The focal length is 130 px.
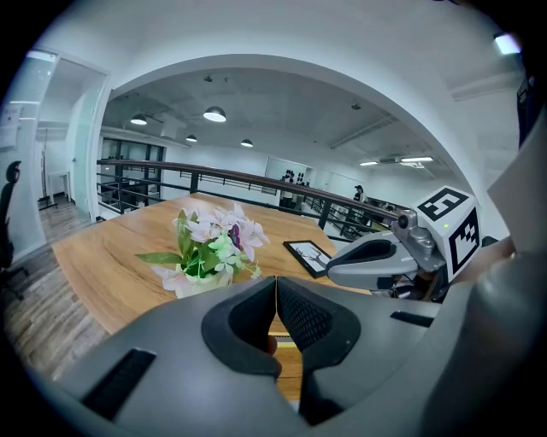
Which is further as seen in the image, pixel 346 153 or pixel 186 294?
pixel 346 153

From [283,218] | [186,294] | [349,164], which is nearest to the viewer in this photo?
[186,294]

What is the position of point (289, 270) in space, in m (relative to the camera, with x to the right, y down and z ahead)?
(0.049, 0.169, 0.385)

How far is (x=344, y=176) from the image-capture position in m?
5.596

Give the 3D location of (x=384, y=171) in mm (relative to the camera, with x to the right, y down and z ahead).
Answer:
(5125, -2082, 4719)

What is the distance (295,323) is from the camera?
0.241 ft

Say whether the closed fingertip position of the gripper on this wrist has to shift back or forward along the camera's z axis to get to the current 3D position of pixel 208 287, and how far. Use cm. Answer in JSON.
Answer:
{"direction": "forward", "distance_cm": 7.4}

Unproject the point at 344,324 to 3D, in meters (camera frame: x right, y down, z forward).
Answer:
(0.029, 0.045, 0.040)

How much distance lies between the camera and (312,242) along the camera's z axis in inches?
23.52

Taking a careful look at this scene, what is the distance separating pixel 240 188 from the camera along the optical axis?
5951 millimetres

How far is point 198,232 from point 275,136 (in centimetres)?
584.3

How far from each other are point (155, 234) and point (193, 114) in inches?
226.58

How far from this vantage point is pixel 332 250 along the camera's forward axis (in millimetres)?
583

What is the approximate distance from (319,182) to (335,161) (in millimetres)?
1229

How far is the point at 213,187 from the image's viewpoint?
5866 millimetres

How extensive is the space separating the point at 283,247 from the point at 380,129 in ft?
15.587

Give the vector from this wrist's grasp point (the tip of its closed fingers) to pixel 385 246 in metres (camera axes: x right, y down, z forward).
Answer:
(0.141, -0.014, 0.029)

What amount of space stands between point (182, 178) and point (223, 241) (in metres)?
7.337

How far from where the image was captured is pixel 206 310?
0.167 ft

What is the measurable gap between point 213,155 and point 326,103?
5.087m

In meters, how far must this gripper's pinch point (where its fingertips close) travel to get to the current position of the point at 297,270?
0.313

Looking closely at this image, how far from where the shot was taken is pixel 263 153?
5367 millimetres

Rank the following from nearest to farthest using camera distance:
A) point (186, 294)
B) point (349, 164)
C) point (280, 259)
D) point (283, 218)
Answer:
point (186, 294)
point (280, 259)
point (283, 218)
point (349, 164)

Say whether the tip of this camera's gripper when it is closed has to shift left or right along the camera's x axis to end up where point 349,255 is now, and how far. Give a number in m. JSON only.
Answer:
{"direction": "right", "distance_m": 0.098}

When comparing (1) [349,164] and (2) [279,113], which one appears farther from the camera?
(1) [349,164]

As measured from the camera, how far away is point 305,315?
0.213 feet

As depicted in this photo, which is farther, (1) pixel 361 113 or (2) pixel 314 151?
(2) pixel 314 151
